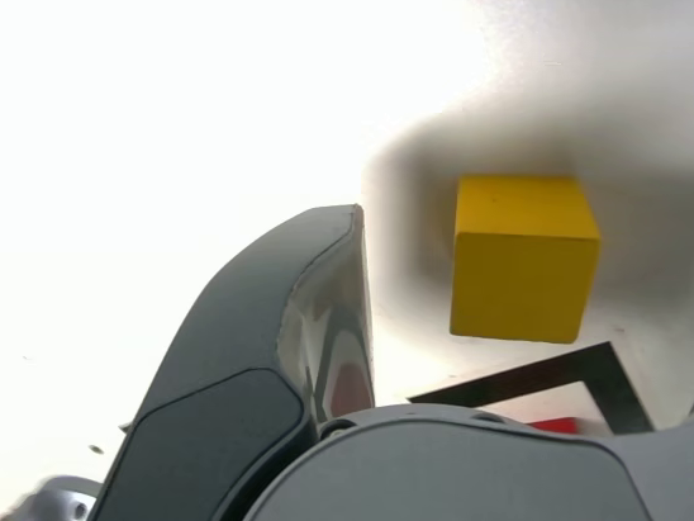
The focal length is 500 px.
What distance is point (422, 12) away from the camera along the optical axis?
0.148 meters

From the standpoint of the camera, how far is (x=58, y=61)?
0.185 m

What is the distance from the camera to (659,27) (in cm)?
13.7

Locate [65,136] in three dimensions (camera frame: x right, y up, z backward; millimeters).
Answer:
(-116, 51, -203)

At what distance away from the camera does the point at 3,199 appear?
23.1 centimetres

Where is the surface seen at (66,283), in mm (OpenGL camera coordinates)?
(-143, -12, -254)

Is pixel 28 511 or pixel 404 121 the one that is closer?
pixel 404 121

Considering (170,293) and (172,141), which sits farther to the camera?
(170,293)

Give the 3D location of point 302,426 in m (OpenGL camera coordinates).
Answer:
(-0.006, -0.023, -0.068)

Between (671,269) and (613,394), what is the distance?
0.228 ft

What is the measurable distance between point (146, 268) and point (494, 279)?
165mm

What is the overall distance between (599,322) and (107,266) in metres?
0.224

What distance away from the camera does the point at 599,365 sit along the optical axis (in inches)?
8.27

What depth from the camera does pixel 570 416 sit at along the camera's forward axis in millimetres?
230

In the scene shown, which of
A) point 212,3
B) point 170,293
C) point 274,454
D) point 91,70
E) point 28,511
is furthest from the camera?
point 28,511

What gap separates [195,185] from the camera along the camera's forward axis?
0.202 metres

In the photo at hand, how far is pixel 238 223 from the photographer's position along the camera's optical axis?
20.9 centimetres

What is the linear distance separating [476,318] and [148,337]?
18.5 cm

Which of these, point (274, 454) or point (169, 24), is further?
point (169, 24)

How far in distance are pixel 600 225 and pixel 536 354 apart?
0.067 metres

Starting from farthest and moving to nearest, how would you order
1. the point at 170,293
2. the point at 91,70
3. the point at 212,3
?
the point at 170,293 → the point at 91,70 → the point at 212,3

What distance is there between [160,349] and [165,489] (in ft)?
0.717

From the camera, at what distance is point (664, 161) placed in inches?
6.17
